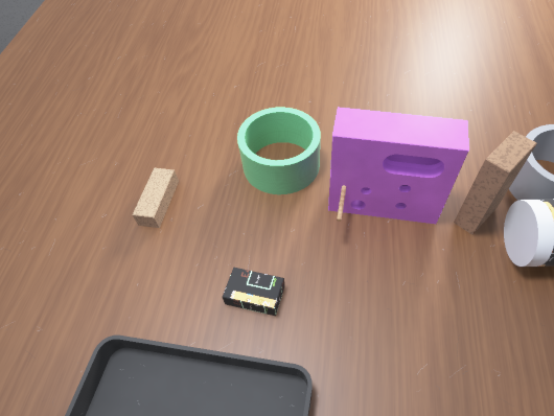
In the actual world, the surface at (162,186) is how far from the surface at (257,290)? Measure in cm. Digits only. 16.9
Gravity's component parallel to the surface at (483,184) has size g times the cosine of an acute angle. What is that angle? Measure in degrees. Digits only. 0
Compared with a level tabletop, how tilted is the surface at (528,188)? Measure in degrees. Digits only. 90
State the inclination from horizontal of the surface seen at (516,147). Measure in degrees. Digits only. 0
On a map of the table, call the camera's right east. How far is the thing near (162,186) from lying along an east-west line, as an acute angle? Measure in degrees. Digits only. 79
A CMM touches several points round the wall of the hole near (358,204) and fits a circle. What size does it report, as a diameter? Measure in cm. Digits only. 1.6
